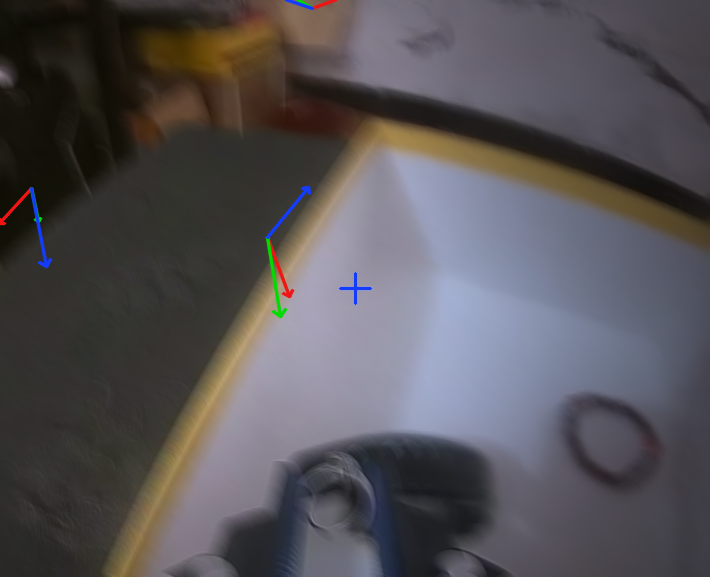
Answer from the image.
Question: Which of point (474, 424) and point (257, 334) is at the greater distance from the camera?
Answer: Point (474, 424).

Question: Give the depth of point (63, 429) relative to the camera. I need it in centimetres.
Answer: About 22.7 cm.

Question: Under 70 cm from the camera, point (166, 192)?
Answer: Yes.

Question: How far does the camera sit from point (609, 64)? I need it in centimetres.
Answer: About 123.2 cm.

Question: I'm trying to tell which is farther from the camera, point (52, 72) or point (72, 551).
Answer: Point (52, 72).

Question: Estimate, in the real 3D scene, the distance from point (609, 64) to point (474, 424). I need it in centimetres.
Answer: About 144.2 cm.

